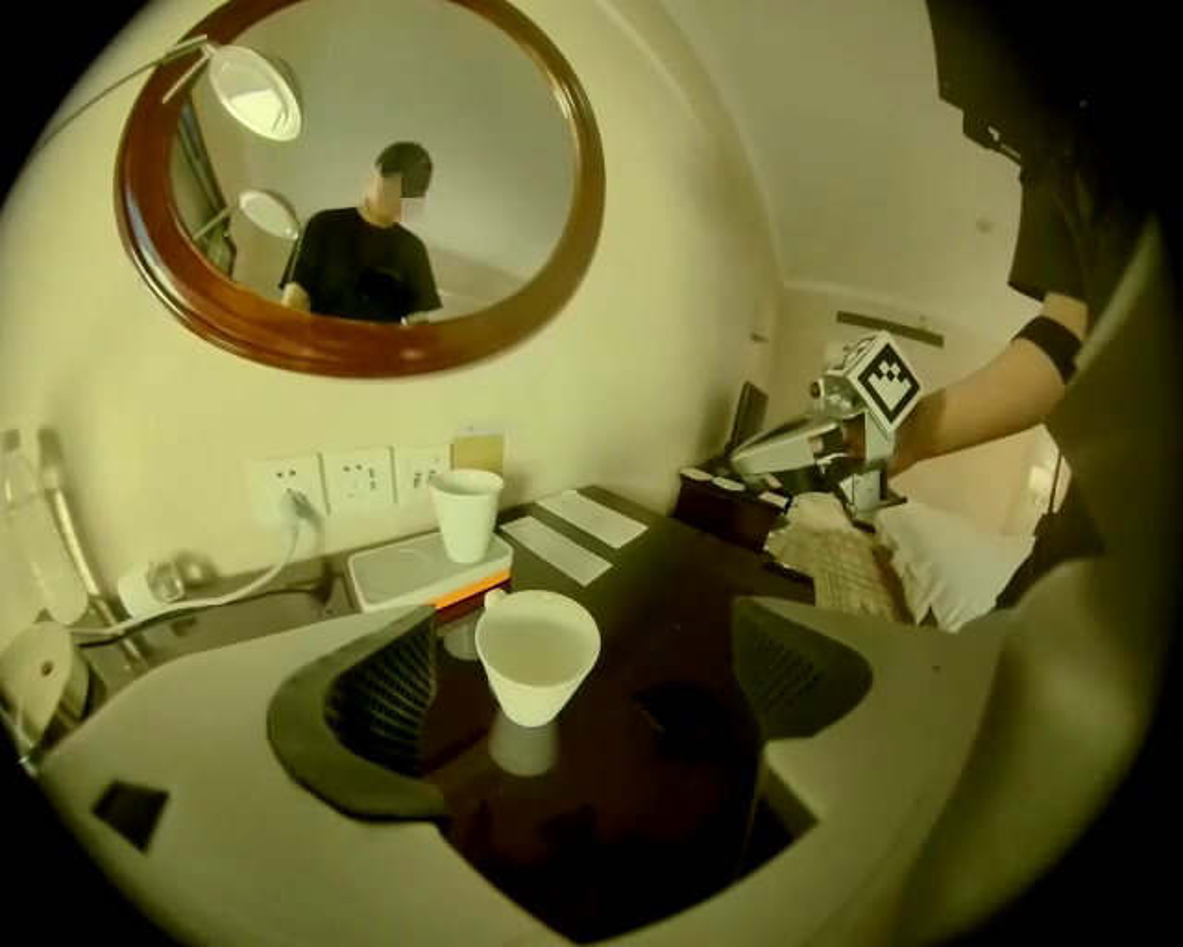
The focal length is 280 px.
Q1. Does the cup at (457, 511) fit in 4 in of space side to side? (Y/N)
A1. Y

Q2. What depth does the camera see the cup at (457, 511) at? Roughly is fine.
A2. 11 in

